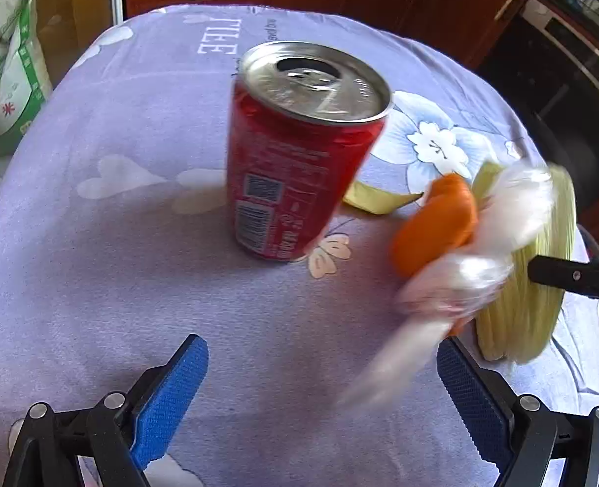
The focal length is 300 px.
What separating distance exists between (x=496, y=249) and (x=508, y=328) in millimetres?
59

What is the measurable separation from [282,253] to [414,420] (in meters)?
0.111

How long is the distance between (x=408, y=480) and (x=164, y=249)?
17.5cm

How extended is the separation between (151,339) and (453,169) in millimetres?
250

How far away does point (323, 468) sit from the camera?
111 mm

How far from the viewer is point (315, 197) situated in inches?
4.34

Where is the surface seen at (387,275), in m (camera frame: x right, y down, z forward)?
(0.049, 0.018, 0.166)

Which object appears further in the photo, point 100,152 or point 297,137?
point 100,152

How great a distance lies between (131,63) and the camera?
21.3cm

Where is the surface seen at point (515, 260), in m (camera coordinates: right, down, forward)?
(0.120, 0.008, 0.137)

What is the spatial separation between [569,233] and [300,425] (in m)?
0.193

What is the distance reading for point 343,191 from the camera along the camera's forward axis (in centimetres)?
11.3

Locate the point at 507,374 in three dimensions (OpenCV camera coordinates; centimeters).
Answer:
(13.5, 8.5, 15.0)

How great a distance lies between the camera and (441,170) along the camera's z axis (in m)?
0.225

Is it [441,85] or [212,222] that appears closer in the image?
[212,222]

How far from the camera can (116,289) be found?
0.130m

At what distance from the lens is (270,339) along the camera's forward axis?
0.136 metres

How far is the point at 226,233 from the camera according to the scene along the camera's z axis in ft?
0.514

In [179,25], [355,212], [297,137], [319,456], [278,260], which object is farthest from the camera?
[179,25]

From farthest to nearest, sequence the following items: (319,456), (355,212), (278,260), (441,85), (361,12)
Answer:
(361,12)
(441,85)
(355,212)
(278,260)
(319,456)

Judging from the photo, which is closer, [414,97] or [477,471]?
[477,471]

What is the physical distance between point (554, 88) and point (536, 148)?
4.896 feet

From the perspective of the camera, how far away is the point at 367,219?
0.181 metres
